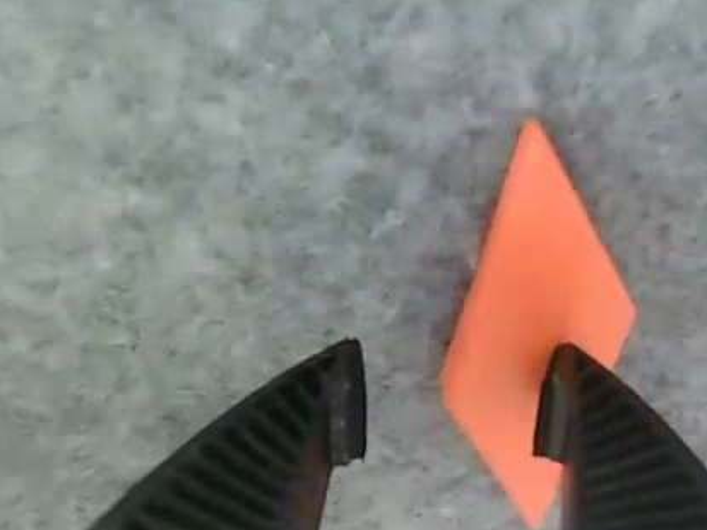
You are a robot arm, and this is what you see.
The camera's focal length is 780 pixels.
Work out which of pixel x=620, y=325 and pixel x=699, y=50 is closer to the camera.
Pixel x=699, y=50.
How far does the orange parallelogram located at x=538, y=279 lie from the point of view of this shot? [centimetres]
12 cm.
Would you say pixel x=19, y=373 is behind pixel x=485, y=260, depth-wise, from the camera's view? Answer yes or no.
Yes.
Kindly provide the distance between pixel x=19, y=373 and the orange parallelogram located at x=538, y=279. [centimetres]
9 cm.
In terms of depth, which comes first from the camera: pixel x=276, y=365 or pixel x=557, y=19?
Pixel x=557, y=19.
